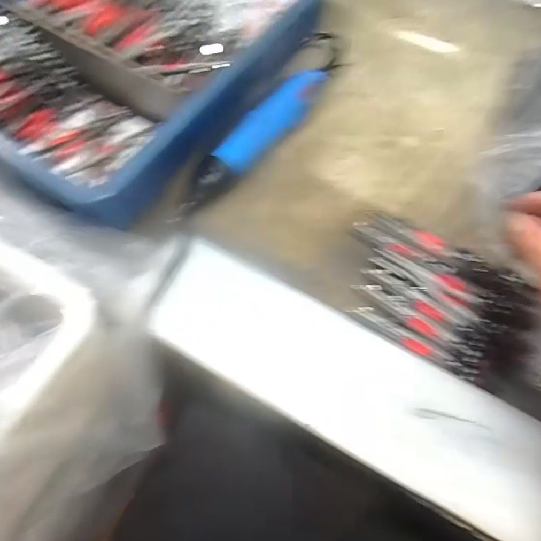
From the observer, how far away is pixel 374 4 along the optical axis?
56.0 centimetres

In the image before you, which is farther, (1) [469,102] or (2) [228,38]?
(1) [469,102]

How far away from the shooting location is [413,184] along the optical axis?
43.9 cm

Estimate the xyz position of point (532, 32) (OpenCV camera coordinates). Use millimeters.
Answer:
(342, -311, 543)

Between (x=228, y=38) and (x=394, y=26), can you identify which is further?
(x=394, y=26)

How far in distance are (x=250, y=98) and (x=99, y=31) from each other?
0.162m

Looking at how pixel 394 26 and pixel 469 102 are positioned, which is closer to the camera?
pixel 469 102

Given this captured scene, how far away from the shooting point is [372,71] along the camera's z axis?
50.8 centimetres

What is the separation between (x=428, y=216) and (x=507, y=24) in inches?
13.46

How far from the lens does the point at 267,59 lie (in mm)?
432

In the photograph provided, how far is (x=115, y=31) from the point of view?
1.344 feet

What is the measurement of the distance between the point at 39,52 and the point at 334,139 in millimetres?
306

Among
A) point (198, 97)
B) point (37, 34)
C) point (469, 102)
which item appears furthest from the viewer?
point (469, 102)

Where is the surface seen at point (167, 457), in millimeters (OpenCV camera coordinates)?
(-100, 182, 403)

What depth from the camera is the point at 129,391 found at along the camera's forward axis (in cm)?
34.0

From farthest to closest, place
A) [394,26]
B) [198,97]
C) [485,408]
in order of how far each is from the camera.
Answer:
[394,26], [198,97], [485,408]

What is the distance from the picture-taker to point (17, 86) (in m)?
0.410

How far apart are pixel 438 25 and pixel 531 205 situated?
1.328ft

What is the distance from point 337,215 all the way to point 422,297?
0.372ft

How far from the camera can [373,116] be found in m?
0.467

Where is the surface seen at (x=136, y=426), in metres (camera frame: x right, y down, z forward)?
(-0.114, 0.133, 0.353)

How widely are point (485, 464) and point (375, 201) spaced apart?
25.3cm

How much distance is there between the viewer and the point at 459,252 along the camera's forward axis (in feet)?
1.247
